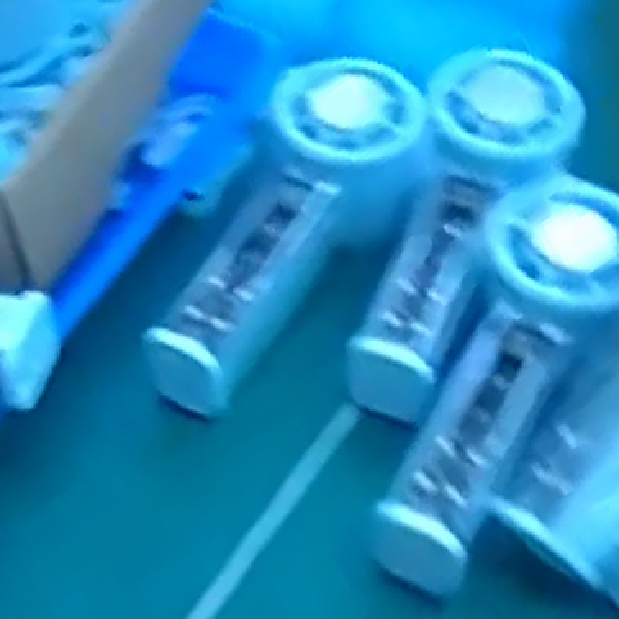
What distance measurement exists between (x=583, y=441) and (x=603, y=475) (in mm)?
13

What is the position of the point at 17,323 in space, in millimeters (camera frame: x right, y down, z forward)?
(-99, 5, 437)

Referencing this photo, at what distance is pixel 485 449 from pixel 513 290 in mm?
62

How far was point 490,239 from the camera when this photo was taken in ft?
1.584

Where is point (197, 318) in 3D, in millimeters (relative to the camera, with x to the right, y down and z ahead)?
(-41, 3, 477)

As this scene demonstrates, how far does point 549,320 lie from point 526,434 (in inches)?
1.73

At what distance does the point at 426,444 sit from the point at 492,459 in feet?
0.077

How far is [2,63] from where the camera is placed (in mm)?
504

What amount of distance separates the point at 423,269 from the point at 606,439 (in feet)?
0.320

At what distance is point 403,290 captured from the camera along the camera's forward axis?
48.9 centimetres

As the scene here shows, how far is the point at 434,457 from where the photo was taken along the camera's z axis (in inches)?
17.47

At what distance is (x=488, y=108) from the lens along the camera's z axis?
52.4cm

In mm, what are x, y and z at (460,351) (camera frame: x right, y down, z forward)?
(54, 15, 468)

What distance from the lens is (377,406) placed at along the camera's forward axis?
0.493 metres

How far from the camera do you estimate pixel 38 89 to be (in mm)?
498

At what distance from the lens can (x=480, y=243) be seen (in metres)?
0.484

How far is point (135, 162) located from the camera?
22.14 inches

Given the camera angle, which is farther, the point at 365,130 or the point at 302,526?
the point at 365,130

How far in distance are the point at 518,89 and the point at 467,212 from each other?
58mm
